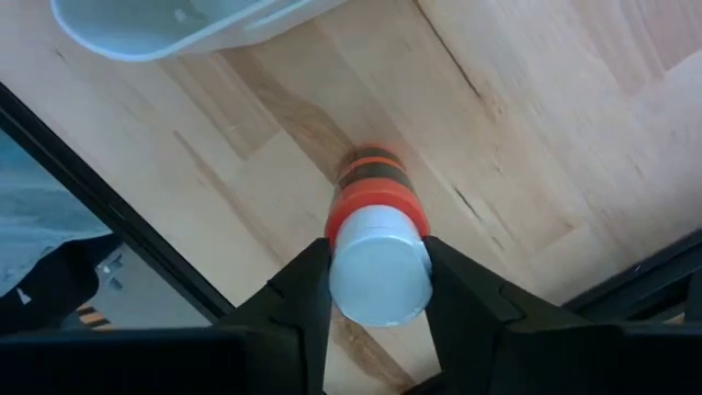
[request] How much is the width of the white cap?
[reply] 1.0 inches.
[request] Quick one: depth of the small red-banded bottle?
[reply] 3.5 inches.
